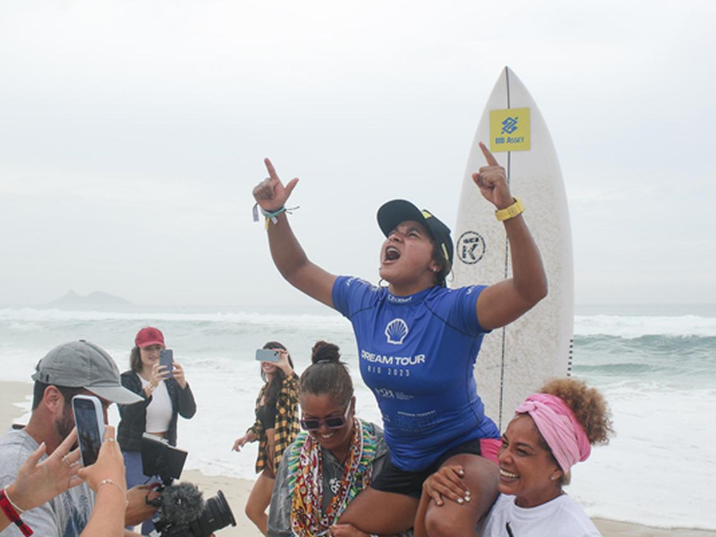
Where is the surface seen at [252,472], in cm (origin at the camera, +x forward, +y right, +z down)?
(751, -127, 244)

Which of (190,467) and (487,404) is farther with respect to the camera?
(190,467)

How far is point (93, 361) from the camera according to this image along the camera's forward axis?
6.54 feet

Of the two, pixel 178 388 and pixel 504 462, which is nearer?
pixel 504 462

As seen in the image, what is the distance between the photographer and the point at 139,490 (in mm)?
2332

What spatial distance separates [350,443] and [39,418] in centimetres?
105

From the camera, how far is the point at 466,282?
4.48 m

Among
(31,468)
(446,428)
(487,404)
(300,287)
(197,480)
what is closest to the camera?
(31,468)

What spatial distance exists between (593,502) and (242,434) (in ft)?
16.5

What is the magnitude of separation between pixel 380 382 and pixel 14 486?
1.13m

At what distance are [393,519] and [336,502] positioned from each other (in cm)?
21

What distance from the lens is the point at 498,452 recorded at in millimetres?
1987

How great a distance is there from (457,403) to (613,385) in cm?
1390

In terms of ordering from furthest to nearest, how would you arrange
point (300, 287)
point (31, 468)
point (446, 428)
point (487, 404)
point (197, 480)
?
point (197, 480), point (487, 404), point (300, 287), point (446, 428), point (31, 468)

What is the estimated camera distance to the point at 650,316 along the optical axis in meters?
31.4

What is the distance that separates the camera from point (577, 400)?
194 centimetres

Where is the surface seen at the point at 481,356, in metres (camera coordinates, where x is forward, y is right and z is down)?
(4.38, 0.86, 0.62)

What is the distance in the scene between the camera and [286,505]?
7.59 ft

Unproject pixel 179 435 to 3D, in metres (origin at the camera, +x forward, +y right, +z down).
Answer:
(9.20, -2.61, 2.45)

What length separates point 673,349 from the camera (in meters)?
19.4

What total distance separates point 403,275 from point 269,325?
27.4 m

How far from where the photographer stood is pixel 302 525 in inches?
87.4

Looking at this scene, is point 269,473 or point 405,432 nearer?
point 405,432
